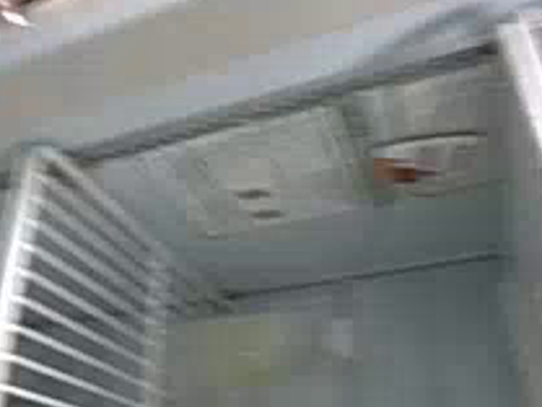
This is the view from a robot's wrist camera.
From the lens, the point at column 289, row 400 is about 22.4 in away.
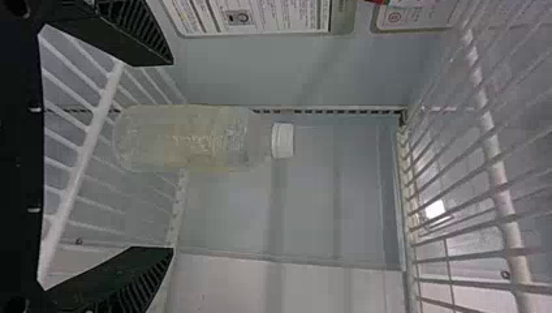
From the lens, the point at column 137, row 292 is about 5.8 in away.
